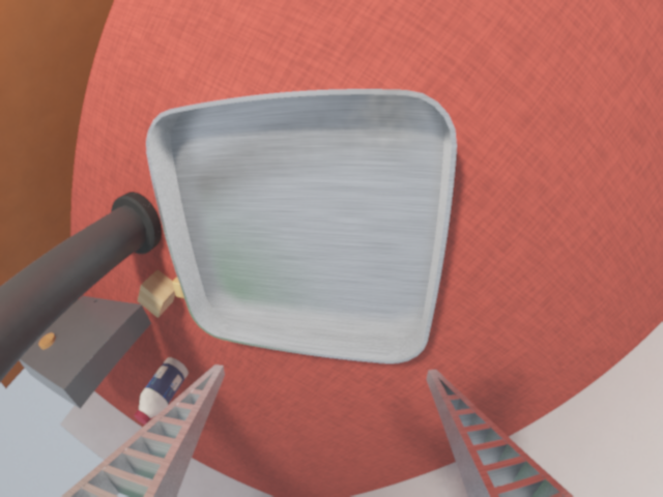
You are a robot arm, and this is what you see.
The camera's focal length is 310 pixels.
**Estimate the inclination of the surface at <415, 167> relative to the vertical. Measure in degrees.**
about 90 deg

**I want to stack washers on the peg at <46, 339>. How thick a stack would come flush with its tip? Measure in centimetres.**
about 0.7cm

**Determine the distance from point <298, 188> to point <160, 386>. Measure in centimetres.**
about 44.9cm

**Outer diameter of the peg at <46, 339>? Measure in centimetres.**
about 3.9cm

